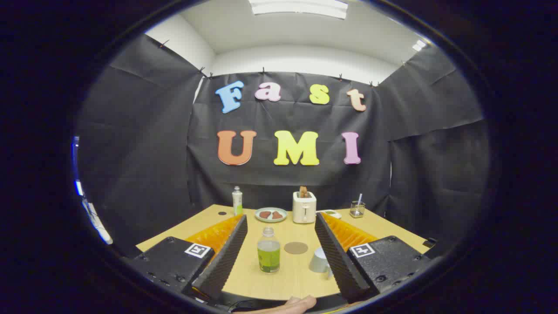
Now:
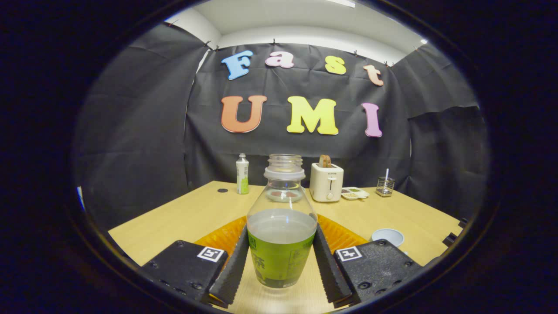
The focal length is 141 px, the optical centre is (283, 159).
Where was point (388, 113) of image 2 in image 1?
[368, 137]
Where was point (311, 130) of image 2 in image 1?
[295, 162]
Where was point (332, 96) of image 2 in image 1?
[315, 128]
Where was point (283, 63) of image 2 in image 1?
[270, 96]
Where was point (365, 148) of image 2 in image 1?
[343, 175]
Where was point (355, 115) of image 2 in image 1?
[336, 145]
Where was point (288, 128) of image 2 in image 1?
[275, 161]
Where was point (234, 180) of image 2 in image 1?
[231, 206]
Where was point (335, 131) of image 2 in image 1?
[316, 162]
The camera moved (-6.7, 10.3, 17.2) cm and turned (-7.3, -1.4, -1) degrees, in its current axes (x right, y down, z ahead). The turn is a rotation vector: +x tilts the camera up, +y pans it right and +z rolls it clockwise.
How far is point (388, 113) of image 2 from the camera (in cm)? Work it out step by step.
Match in image 1: (368, 137)
Lens distortion: too large to triangulate
Depth by eye ≈ 85.0 cm
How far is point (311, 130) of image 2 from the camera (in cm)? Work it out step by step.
Match in image 1: (295, 162)
Lens distortion: too large to triangulate
Depth by eye ≈ 87.2 cm
